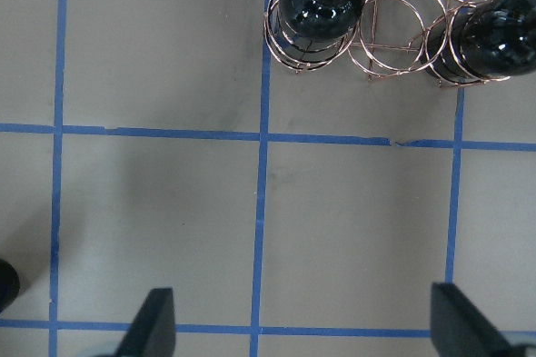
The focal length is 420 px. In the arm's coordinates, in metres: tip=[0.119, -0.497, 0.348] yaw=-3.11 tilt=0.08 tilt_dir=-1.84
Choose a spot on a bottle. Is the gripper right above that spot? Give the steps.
Bottle: at (505, 38)
Spot straight below the gripper: (273, 181)
Offset right in the picture ~ 0.191 m
Offset up in the picture ~ 0.136 m
Picture right, in the arm's axes = (cos(yaw), sin(yaw)) = (cos(-3.11), sin(-3.11)) = (-1.000, -0.032)
Picture up, in the arm's axes = (-sin(yaw), cos(yaw)) = (0.032, -1.000)
Move = offset right * picture right + offset up * picture up = 0.191 * (-1.000, -0.032) + 0.136 * (0.032, -1.000) = (-0.187, -0.142) m
Target = tip + move = (0.119, -0.497) + (-0.187, -0.142) = (-0.068, -0.639) m
Distance to move = sqrt((-0.187)**2 + (-0.142)**2) = 0.235 m
Lined up (within 0.02 m)? 0.235 >= 0.02, so no
